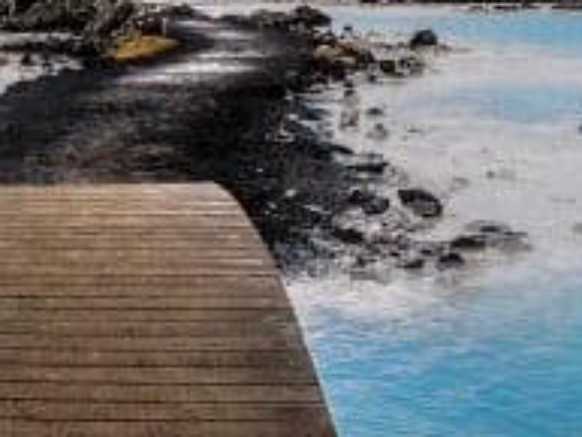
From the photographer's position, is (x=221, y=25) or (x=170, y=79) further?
(x=221, y=25)

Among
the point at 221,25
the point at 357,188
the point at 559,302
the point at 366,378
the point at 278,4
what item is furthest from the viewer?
the point at 278,4

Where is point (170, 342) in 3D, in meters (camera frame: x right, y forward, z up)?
(-0.70, 6.95, -0.72)

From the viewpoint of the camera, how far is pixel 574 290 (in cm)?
1340

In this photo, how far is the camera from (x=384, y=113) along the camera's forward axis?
23800 mm

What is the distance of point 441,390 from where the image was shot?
34.1ft

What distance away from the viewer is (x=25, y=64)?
93.8 ft

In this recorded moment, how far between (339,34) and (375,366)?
30280mm

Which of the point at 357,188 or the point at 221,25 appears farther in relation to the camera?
the point at 221,25

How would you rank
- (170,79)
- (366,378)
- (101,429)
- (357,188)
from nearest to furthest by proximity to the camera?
(101,429) → (366,378) → (357,188) → (170,79)

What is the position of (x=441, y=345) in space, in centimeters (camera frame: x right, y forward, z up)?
(134, 1130, -114)

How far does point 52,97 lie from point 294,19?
20796 mm

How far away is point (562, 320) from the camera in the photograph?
1249 cm

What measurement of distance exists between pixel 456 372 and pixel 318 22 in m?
32.7

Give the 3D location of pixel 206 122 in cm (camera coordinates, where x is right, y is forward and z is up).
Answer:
(-145, 2052, 166)

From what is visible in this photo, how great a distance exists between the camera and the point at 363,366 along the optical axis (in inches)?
417

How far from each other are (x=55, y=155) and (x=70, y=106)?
493cm

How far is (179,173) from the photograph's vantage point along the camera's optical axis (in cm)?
1594

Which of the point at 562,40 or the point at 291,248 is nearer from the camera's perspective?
the point at 291,248

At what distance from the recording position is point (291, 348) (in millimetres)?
6976

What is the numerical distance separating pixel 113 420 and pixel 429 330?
5.70 m

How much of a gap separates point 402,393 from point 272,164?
7.49 metres

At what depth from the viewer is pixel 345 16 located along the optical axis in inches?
2020
